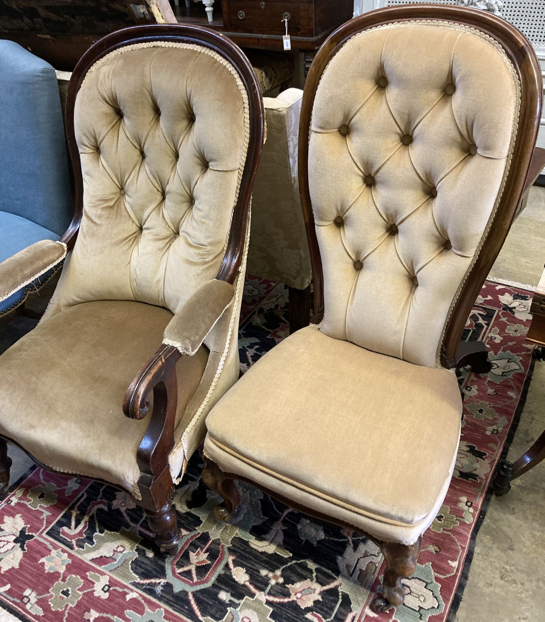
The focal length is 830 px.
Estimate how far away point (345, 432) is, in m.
1.579
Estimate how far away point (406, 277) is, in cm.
170.5
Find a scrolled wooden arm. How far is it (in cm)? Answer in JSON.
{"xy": [158, 422], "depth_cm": 160.5}
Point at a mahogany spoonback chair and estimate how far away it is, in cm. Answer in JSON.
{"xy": [385, 275], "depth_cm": 171.3}
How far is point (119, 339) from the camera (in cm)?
182.2
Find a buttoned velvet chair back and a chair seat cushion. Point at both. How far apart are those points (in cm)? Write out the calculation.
Buttoned velvet chair back: at (407, 176), depth ≈ 162.2 cm
Chair seat cushion: at (342, 431), depth ≈ 158.2 cm
Offset across the image ≈ 50.9 cm
Depth offset = 162.2 - 158.2 = 4.0 cm
Total distance = √(offset across the image² + depth offset²) = √(50.9² + 4.0²) = 51.1 cm
